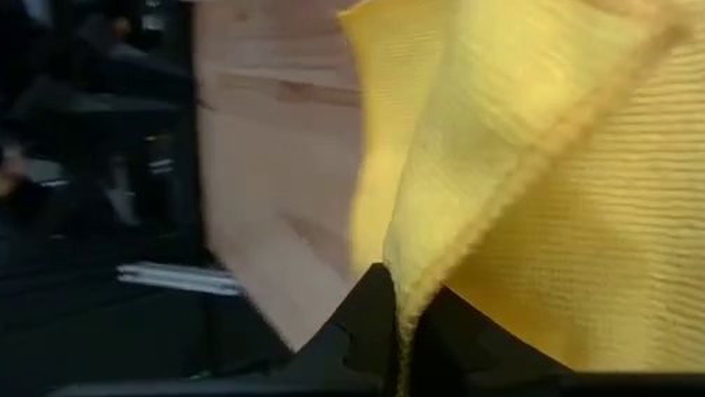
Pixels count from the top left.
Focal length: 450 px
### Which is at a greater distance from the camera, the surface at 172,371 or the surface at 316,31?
the surface at 172,371

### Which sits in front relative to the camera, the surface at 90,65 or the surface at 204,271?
the surface at 90,65

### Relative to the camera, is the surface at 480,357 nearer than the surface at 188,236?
yes

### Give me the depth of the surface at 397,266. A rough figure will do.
10 cm

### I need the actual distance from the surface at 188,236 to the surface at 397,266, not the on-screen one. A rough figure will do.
56 cm

